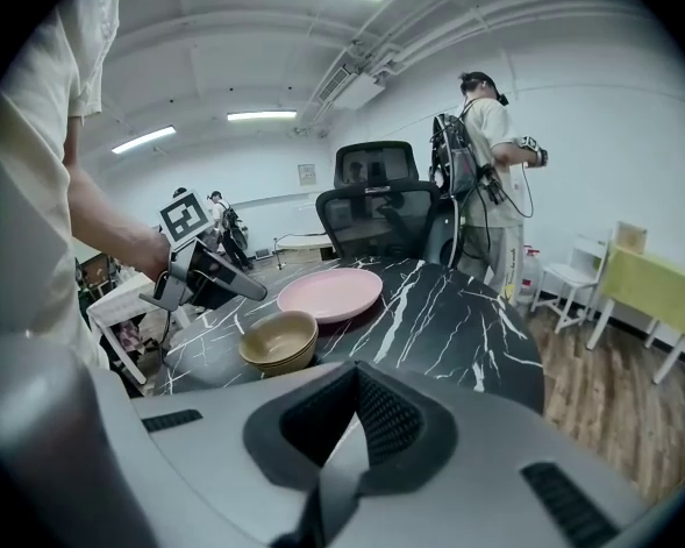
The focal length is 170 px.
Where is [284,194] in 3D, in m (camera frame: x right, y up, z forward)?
(-1.498, 2.016, 4.216)

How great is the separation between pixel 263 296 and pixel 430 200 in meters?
0.709

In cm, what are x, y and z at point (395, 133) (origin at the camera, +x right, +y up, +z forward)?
(81.2, 225.4, 230.0)

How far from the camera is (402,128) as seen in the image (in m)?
2.158

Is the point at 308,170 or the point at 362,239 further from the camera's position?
the point at 308,170

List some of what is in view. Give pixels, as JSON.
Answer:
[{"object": "backpack", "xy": [452, 162]}]

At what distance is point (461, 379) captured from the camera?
17.4 centimetres

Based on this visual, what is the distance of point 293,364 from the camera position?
0.208 m

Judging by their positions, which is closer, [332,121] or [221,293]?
[221,293]

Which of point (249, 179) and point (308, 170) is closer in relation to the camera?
point (249, 179)

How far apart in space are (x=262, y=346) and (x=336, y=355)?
0.122 m

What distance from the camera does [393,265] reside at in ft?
1.934

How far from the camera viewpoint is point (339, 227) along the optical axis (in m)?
0.718

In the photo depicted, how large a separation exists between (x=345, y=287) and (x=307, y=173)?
474.7 cm

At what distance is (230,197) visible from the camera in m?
3.718

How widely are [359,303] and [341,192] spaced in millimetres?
455

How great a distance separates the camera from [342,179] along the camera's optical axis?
2.154ft

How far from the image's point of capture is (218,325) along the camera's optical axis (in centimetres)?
38.3
